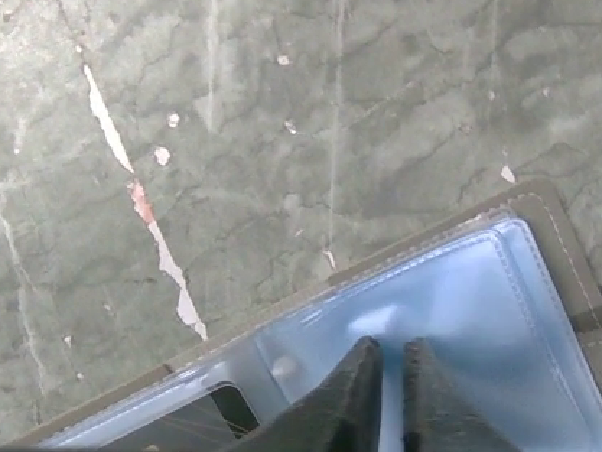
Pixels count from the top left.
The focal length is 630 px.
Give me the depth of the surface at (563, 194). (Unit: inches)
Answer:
5.6 in
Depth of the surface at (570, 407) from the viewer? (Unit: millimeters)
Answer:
147 mm
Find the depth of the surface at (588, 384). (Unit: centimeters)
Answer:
14.7 cm
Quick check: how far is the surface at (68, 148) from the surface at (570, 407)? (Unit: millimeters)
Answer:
138 mm
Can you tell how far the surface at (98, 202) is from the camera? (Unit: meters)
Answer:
0.159 m
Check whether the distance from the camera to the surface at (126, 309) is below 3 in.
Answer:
No
